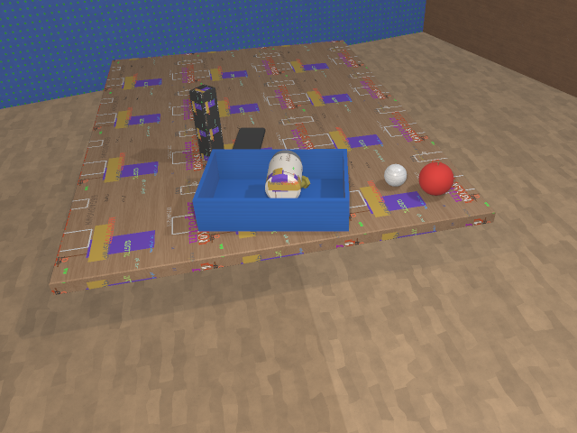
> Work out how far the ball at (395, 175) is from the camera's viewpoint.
1.069 metres
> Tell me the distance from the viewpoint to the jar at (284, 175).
0.991 metres
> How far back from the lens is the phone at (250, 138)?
1.299 metres
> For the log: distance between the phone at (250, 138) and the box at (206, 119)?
0.166 metres
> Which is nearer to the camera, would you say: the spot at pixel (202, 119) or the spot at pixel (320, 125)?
the spot at pixel (202, 119)
